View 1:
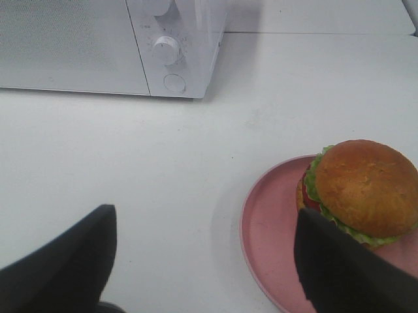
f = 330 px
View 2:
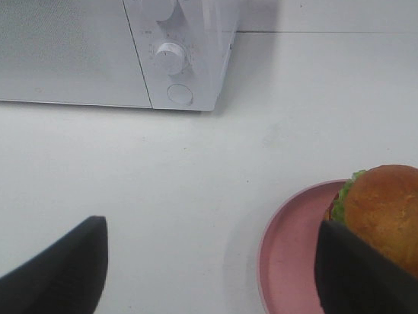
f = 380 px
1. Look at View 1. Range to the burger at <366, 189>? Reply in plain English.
Approximately 29.8 cm.
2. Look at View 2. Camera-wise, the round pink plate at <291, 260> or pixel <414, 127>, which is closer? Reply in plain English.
The closer one is the round pink plate at <291, 260>.
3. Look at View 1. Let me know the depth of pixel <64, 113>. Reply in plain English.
Its depth is about 55.8 cm.
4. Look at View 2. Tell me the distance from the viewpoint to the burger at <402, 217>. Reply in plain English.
30.1 cm, roughly.
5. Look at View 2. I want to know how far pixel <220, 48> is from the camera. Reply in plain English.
54.2 cm.
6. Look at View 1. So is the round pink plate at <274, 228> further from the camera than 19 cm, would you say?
Yes
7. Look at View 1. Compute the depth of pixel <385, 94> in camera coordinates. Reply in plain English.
It's 53.0 cm away.
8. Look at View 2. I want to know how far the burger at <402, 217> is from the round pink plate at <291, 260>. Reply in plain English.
That's roughly 12.3 cm.
